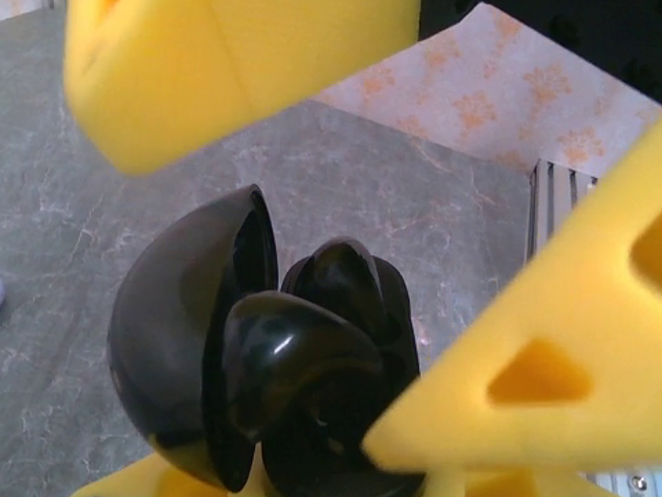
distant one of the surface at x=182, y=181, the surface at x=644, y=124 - The surface at x=644, y=124
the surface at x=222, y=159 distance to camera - 55.8 cm
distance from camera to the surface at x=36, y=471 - 29.6 cm
